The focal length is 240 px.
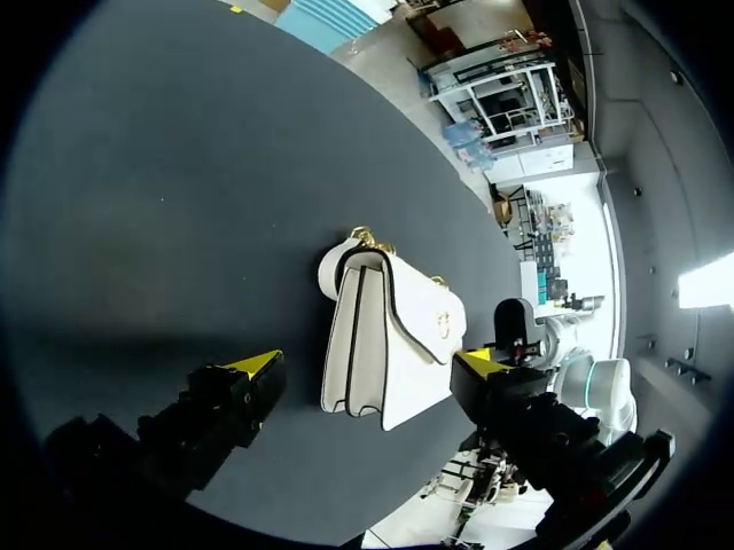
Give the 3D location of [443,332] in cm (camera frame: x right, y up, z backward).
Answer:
(8.2, -6.4, -24.6)

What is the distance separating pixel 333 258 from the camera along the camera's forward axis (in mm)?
217

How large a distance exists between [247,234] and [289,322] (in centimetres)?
7.8

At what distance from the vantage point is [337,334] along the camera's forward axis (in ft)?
0.643

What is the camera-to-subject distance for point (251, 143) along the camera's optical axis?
6.69 inches

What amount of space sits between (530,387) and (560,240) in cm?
571.6

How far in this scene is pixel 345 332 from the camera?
0.195m

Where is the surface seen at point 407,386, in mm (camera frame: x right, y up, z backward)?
(34, -95, -187)

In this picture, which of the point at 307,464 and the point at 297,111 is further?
the point at 297,111

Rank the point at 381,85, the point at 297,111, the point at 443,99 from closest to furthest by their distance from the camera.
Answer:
the point at 297,111, the point at 381,85, the point at 443,99

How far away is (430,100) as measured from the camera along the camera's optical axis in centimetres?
259.2

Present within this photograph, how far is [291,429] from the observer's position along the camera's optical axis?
17.4 centimetres

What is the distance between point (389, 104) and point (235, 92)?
273 millimetres

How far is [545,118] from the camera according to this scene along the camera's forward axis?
8.058 feet

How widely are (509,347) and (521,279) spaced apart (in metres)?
1.265

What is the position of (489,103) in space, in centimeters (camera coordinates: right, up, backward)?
(183.6, 254.5, -263.9)

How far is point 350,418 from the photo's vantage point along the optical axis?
8.83 inches

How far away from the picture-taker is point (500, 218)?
4502mm

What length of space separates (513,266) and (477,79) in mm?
2652

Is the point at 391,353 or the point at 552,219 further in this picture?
the point at 552,219

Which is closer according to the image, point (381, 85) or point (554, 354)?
point (554, 354)

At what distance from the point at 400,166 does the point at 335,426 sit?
352mm

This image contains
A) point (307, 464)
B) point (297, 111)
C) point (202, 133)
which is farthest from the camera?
point (297, 111)
